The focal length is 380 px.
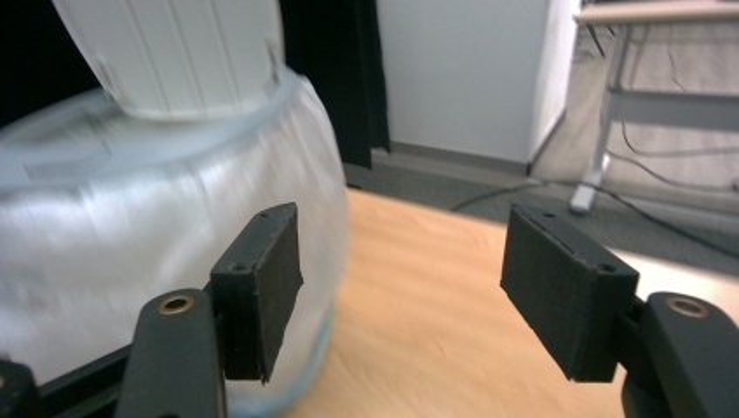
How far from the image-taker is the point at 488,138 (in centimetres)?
175.7

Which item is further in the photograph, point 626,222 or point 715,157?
point 715,157

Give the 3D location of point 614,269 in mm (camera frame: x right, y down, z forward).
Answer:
(46, 11, 71)

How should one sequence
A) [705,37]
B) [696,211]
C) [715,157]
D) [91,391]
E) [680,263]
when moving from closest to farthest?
[91,391]
[680,263]
[696,211]
[715,157]
[705,37]

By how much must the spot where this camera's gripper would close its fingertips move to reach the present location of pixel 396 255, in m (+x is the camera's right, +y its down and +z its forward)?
(0.026, 0.052, 0.367)

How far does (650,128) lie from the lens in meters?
1.974

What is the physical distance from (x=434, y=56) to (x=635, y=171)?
1023 mm

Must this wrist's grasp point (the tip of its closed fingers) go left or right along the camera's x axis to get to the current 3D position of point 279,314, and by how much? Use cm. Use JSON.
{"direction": "left", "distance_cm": 2.9}

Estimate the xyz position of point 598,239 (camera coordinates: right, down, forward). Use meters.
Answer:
(0.809, 0.109, 1.326)

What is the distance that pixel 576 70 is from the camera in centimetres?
289.5

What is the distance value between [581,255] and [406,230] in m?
0.446

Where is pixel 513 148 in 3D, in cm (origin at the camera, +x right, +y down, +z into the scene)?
(65.5, -27.1, 171.5)

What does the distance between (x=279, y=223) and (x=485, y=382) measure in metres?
0.303

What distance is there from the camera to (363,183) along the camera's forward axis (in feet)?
6.159

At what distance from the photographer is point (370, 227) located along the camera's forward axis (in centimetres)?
53.6

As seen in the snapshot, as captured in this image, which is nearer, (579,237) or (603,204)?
(579,237)

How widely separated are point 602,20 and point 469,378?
1.211m

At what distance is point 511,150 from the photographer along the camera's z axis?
1.729 metres

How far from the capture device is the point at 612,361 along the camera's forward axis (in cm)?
7.4

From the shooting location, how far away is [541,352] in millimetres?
343

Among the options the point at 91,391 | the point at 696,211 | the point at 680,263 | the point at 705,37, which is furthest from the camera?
the point at 705,37

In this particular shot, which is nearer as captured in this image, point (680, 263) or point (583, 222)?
point (680, 263)

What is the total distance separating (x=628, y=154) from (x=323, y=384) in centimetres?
196.6

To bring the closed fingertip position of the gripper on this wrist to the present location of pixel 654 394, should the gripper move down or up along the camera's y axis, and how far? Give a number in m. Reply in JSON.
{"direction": "down", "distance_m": 0.025}

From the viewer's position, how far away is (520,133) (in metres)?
1.664

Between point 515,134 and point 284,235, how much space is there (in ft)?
5.766

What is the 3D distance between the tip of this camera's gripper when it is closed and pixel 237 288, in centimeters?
5.4
